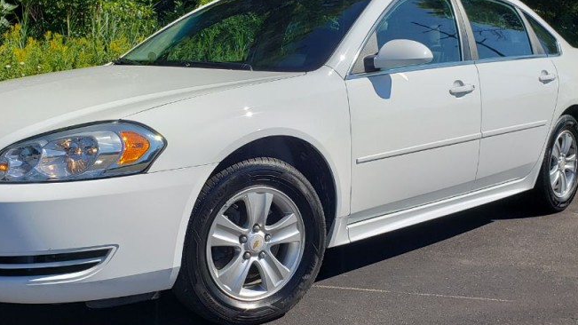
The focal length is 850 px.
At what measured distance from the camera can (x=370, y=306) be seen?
416 centimetres

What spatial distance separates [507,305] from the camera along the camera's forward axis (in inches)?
166

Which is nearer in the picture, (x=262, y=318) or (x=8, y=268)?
(x=8, y=268)

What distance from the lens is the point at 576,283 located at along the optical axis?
4.61 meters

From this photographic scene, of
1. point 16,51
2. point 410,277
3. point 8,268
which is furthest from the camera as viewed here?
point 16,51

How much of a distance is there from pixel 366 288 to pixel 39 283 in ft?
6.05

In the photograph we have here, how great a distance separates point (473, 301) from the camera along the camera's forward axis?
4267 mm

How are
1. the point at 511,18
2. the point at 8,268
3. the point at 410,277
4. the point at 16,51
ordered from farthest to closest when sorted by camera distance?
the point at 16,51
the point at 511,18
the point at 410,277
the point at 8,268

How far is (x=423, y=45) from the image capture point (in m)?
4.26

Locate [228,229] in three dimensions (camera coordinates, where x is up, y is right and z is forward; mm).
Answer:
(-298, -268, 3740)

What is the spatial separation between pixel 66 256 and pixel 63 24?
9779mm

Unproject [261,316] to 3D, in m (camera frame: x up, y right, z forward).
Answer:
(-0.70, -0.13, 3.85)

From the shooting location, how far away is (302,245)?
157 inches

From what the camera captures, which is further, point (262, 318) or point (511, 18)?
point (511, 18)

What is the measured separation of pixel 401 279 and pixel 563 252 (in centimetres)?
123

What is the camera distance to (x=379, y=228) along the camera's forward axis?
4.51 meters

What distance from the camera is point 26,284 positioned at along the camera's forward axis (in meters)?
3.23

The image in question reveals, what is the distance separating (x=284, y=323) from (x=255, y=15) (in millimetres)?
1902

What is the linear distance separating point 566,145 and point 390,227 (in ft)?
7.36

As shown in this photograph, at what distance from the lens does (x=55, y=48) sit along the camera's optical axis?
33.2 ft

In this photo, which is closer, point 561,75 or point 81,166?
point 81,166

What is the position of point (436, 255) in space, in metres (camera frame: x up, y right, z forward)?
(-0.56, 0.89, 5.13)

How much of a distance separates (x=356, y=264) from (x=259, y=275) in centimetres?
112
